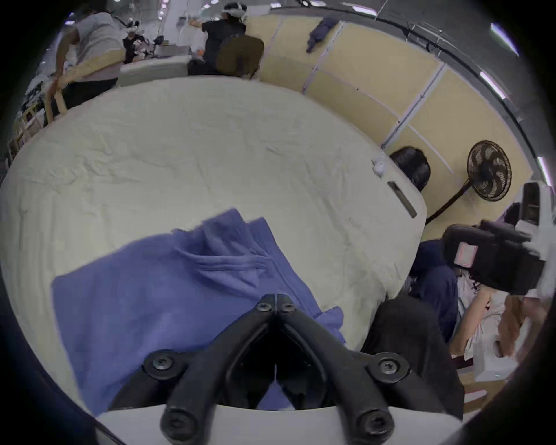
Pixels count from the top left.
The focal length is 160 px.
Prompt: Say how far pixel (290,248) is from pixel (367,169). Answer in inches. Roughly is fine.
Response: Approximately 18 in.

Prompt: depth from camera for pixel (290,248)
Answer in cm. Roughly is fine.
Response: Roughly 22 cm.

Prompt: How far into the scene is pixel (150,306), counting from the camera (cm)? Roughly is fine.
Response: Pixel (150,306) sits about 11 cm away.

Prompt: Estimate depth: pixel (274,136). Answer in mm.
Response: Around 378 mm.

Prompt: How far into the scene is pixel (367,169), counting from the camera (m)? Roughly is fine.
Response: 0.50 m from the camera.

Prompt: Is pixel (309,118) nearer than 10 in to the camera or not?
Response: no

